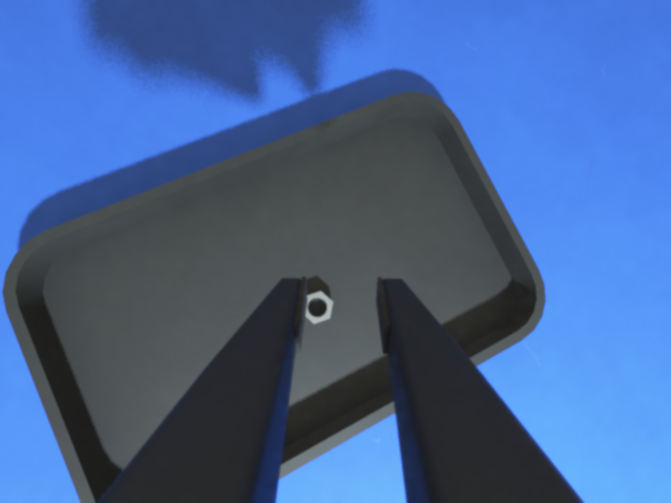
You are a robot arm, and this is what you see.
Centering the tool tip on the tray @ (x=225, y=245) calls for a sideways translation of 6.7cm left.
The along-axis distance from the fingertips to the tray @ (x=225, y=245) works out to 8.6cm.
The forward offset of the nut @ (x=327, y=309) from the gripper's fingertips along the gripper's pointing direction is 6.4cm.
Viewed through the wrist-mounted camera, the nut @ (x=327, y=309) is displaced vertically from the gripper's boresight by 6.0cm down.
